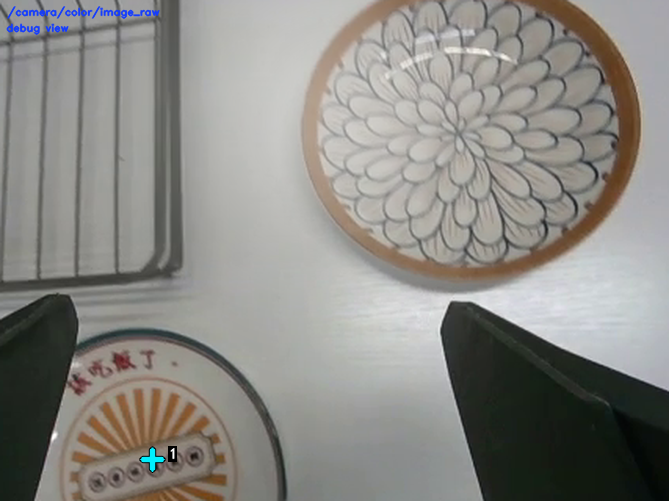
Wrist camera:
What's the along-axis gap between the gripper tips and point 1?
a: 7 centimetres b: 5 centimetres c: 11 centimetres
a
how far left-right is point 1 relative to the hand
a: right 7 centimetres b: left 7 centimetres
b
